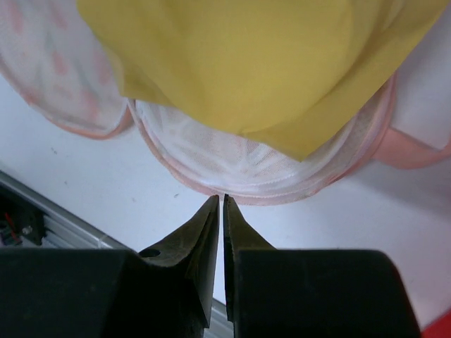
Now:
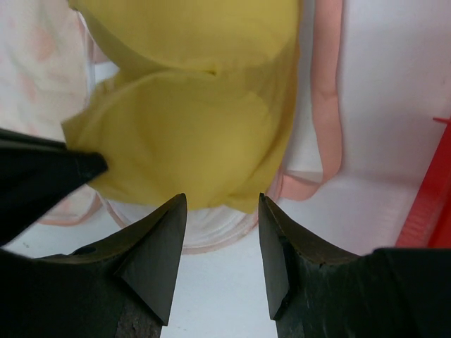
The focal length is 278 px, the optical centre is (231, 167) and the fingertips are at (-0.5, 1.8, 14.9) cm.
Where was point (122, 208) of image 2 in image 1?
[156, 129]
